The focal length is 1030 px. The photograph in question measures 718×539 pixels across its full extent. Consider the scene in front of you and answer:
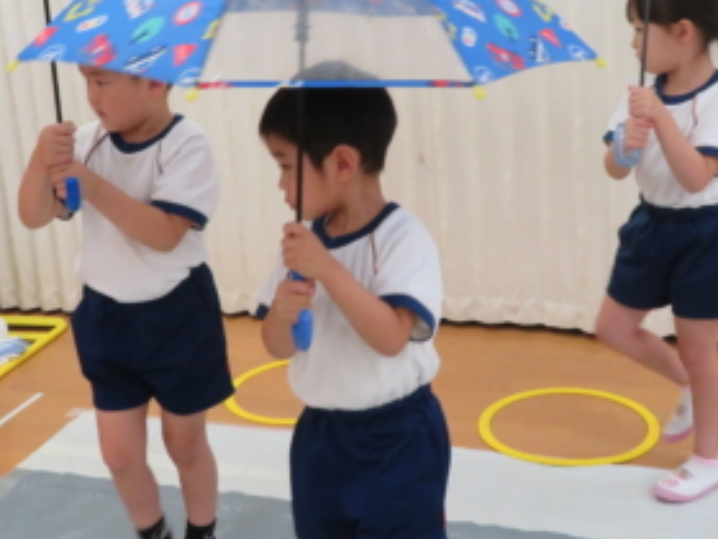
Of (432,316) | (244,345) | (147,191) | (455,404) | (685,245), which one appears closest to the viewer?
(432,316)

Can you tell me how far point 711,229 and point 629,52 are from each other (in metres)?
1.00

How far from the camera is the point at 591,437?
2719 millimetres

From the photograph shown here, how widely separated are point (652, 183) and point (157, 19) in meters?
1.36

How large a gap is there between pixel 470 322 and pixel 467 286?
0.43 ft

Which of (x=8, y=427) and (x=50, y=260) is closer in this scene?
(x=8, y=427)

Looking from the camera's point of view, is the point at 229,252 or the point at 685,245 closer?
the point at 685,245

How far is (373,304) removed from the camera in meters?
1.39

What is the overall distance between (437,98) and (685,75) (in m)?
1.22

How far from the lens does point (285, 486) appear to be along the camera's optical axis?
254 centimetres

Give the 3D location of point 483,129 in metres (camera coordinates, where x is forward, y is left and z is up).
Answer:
(3.27, -0.39, 0.44)

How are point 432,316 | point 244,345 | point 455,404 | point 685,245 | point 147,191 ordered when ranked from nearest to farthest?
point 432,316 → point 147,191 → point 685,245 → point 455,404 → point 244,345

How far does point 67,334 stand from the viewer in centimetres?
368

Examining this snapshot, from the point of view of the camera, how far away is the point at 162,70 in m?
1.13

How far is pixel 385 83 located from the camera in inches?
45.0

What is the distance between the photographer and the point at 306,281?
55.9 inches

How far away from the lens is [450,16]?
3.89 ft

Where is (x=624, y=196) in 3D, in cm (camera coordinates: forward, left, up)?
(318, -81, 23)

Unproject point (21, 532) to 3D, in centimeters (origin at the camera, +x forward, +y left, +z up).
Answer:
(242, 79, -61)

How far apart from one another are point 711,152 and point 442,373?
129cm

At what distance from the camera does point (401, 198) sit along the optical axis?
11.3ft

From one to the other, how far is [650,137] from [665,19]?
9.4 inches
